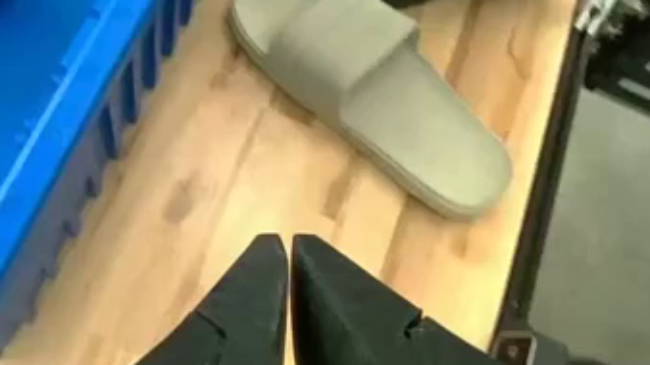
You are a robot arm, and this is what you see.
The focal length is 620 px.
Operator: Camera distance of pixel (x=177, y=168)?
Robot: 45.5 centimeters
Operator: What's the 3D distance pixel (x=95, y=304) to pixel (x=524, y=300)?
Robot: 31.6 centimeters
Operator: the camera and pixel (x=95, y=304) more than 20 centimeters apart? Return a boolean.
Robot: true
Operator: How far does the camera sit from pixel (x=520, y=139)?
Robot: 53.9 centimeters
